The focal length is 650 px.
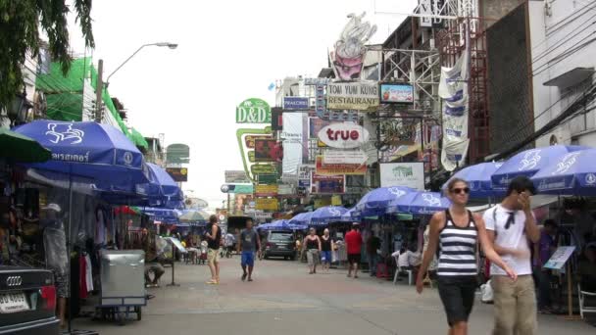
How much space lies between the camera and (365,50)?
29.5 metres

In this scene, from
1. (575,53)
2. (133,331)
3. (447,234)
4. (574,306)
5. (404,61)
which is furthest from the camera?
(404,61)

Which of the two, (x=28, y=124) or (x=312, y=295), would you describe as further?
(x=312, y=295)

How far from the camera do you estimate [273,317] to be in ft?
36.2

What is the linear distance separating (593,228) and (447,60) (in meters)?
17.7

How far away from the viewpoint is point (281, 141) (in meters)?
59.4

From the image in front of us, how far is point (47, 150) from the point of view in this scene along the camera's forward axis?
28.3ft

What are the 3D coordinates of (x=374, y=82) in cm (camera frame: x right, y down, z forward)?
(325, -358, 2758)

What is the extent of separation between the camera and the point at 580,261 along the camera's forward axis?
1109cm

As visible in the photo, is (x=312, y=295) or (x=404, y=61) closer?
(x=312, y=295)

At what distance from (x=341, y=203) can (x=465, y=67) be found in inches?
686

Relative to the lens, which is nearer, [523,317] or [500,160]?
[523,317]

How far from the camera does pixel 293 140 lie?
55719 millimetres

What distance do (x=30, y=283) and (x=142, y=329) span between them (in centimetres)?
460

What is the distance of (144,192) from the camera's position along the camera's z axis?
13.6 m

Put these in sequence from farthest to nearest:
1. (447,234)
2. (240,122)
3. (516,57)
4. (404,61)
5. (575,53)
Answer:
(240,122) → (404,61) → (516,57) → (575,53) → (447,234)

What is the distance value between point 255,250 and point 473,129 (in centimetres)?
1042

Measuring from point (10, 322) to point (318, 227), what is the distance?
117 ft

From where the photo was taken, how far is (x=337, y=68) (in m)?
28.9

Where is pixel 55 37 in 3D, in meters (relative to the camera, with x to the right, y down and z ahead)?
(-3.16, -1.69, 8.51)

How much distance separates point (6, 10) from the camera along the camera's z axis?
284 inches

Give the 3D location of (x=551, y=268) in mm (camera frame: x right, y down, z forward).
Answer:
(4257, 1704, 10977)

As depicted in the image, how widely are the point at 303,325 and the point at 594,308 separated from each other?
4.67 metres
